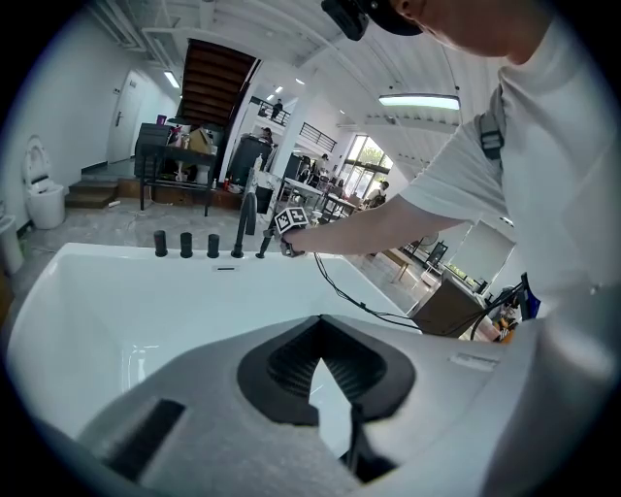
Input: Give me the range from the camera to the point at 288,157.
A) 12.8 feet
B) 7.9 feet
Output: B) 7.9 feet
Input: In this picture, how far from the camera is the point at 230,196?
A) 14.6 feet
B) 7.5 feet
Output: B) 7.5 feet
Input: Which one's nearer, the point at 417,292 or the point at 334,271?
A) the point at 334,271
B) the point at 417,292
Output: A) the point at 334,271
